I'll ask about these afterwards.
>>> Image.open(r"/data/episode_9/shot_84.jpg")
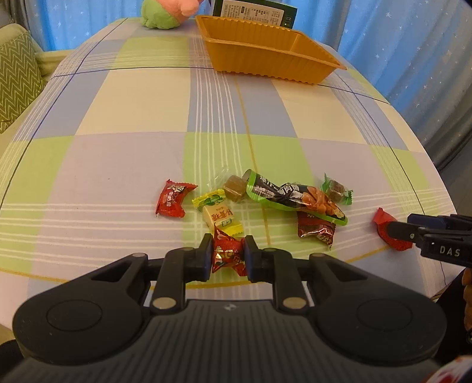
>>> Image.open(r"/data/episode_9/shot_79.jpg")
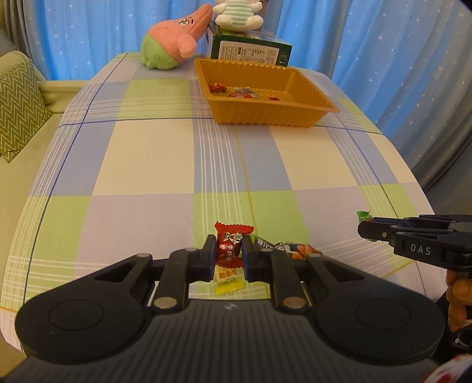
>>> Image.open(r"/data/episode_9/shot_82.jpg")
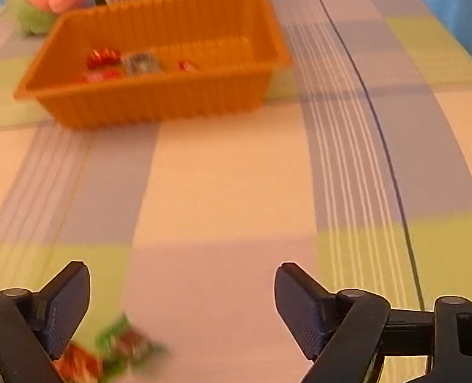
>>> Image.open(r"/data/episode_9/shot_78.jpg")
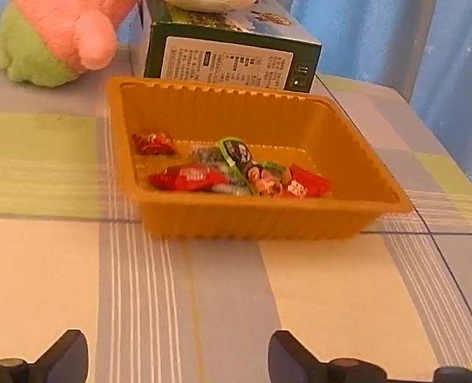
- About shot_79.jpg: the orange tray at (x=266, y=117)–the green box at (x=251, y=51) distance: 22.1 cm.
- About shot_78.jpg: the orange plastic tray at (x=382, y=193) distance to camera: 48.6 cm.
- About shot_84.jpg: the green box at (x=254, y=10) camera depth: 39.8 cm.
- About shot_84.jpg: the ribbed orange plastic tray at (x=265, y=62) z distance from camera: 32.7 cm.
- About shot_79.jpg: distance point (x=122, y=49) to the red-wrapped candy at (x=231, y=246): 106.0 cm.
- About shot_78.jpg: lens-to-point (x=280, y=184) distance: 48.2 cm.
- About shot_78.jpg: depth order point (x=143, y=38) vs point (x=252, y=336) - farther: Point (x=143, y=38).
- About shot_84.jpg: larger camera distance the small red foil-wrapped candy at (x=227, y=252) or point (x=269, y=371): The small red foil-wrapped candy at (x=227, y=252).
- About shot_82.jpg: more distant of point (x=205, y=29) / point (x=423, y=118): Point (x=205, y=29).
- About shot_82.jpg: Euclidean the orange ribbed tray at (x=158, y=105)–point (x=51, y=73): 14.4 cm.
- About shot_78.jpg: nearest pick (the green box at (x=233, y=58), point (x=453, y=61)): The green box at (x=233, y=58).
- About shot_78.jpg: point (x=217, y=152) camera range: 51.7 cm.
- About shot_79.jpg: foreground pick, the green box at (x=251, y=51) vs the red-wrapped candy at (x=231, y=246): The red-wrapped candy.
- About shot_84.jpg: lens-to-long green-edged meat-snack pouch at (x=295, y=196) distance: 19.3 cm.
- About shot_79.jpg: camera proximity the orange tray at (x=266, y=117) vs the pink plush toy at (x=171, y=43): The orange tray.
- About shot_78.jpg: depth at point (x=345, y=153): 55.1 cm.
